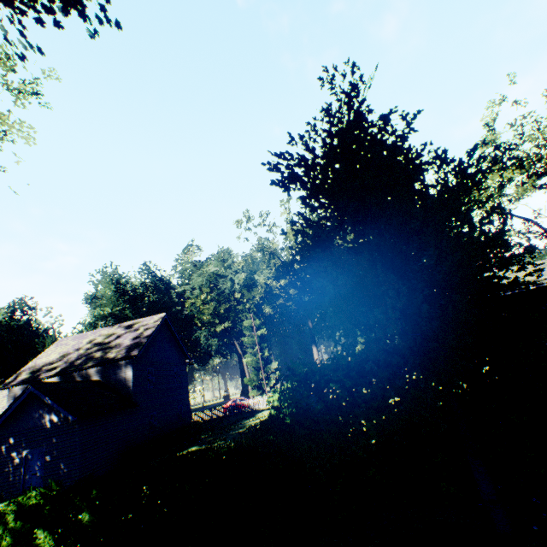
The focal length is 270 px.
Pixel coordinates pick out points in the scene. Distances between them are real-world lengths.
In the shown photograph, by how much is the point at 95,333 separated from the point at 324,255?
96.3 ft

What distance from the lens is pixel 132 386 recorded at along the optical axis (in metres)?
20.5

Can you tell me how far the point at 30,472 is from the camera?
14.8 metres

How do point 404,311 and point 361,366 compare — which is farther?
point 361,366

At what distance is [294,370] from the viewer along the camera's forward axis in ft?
20.3

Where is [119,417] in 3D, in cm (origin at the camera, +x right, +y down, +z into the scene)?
(-1033, 964, 1831)

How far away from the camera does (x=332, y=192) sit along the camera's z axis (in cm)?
607

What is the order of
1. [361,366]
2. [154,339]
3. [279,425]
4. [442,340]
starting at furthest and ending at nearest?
[154,339] → [279,425] → [361,366] → [442,340]

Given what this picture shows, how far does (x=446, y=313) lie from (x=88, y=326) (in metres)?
62.7

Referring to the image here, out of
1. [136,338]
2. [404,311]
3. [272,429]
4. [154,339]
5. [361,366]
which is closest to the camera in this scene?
[404,311]

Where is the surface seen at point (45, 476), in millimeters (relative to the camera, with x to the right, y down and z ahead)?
(-12108, 10791, 14539)

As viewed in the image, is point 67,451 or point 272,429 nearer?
point 272,429

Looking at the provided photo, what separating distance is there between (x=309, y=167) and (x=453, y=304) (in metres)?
3.69

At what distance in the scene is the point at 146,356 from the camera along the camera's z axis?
23.2 m

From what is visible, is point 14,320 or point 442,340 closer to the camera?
point 442,340

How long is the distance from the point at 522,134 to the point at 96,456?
142 feet

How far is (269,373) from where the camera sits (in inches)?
2078

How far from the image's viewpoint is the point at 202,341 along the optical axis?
208 ft

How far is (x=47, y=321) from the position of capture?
7150 centimetres

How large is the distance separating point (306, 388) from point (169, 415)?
2336cm

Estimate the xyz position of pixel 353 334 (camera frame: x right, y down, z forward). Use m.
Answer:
(1.93, 1.48, 6.61)

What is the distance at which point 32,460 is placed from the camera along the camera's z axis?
49.2 ft

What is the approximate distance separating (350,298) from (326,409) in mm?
2487
